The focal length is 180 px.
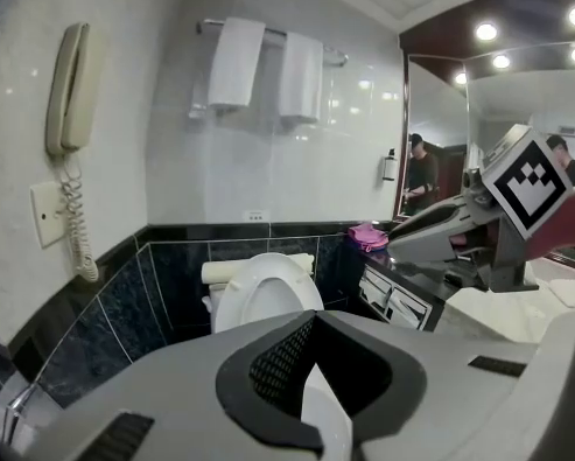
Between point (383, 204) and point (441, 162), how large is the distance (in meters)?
0.443

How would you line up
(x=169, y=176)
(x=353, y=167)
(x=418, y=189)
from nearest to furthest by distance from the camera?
(x=169, y=176), (x=353, y=167), (x=418, y=189)

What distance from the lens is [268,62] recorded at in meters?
0.521

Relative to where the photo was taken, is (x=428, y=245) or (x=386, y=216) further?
(x=386, y=216)

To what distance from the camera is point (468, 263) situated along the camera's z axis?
21.49 inches

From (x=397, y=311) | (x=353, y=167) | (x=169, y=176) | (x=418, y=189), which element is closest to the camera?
(x=397, y=311)

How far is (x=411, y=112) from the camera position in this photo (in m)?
0.732

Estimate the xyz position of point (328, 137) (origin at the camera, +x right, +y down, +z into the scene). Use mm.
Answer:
(165, -399, 676)

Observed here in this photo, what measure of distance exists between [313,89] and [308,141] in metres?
0.203

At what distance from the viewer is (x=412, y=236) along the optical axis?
0.163 meters

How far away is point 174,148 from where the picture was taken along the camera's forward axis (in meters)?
0.538

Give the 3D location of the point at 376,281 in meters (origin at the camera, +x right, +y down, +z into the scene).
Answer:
(0.340, 0.206, 0.620)

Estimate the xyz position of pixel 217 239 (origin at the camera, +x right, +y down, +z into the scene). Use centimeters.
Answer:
(-27.0, 3.7, 67.1)

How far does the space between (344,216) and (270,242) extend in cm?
37.1

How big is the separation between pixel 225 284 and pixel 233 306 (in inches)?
4.80

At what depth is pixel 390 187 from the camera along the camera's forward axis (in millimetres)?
845

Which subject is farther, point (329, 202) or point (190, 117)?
point (329, 202)

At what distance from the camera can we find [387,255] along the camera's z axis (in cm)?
66.9

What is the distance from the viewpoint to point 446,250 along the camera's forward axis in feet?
0.431

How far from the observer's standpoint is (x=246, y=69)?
44.3 centimetres

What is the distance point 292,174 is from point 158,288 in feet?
2.351

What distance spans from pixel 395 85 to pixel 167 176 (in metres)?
1.189

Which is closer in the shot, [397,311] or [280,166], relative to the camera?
[397,311]
